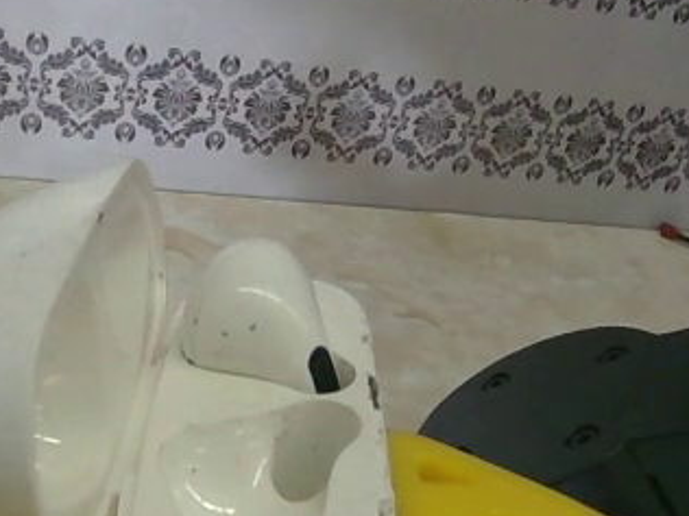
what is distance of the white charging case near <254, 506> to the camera 6.6 centimeters
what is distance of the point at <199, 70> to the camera 53.1 centimeters
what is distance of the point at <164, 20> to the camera 50.5 centimeters
